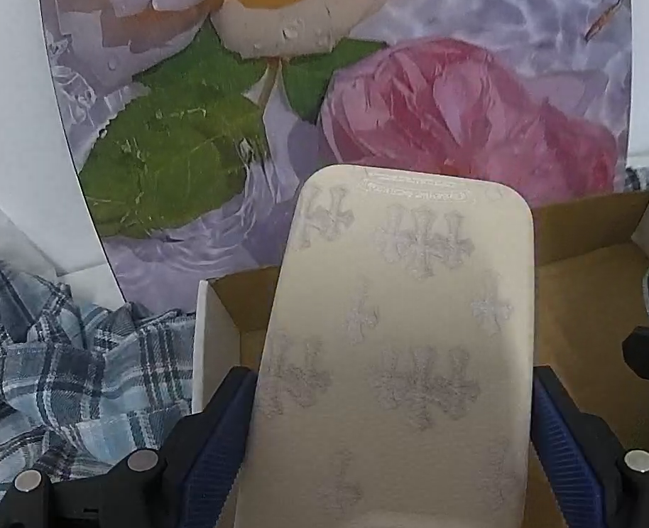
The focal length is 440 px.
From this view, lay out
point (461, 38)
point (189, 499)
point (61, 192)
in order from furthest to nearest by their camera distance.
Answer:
1. point (61, 192)
2. point (461, 38)
3. point (189, 499)

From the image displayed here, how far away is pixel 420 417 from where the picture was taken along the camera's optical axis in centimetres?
9.8

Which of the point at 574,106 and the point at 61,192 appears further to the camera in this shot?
the point at 61,192

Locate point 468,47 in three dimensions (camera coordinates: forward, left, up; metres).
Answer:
(0.170, -0.062, 0.097)

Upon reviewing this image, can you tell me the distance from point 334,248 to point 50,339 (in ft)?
0.614

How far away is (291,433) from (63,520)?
5.9 centimetres

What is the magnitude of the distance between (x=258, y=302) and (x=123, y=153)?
0.096 metres

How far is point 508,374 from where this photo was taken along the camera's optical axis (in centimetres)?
9.9

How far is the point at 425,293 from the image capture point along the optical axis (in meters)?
0.111

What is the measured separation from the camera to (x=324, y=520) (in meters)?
0.090

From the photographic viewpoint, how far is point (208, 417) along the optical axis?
9.3 centimetres

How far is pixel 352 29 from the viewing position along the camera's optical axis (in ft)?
0.546

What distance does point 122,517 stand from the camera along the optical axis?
6.2 cm

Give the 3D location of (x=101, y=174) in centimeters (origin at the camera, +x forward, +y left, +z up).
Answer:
(19.2, 11.0, 4.2)

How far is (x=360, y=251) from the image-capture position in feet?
0.386

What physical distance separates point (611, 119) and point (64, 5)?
280 millimetres

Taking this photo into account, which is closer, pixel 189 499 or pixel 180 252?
pixel 189 499

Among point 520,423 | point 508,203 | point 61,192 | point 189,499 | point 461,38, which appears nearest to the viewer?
point 189,499

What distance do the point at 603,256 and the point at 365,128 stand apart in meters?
0.146

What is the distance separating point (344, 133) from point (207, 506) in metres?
0.158

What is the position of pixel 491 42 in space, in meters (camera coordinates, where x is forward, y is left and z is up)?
(0.169, -0.072, 0.100)

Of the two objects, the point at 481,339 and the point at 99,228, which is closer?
the point at 481,339

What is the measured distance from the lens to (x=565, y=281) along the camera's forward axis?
0.197m
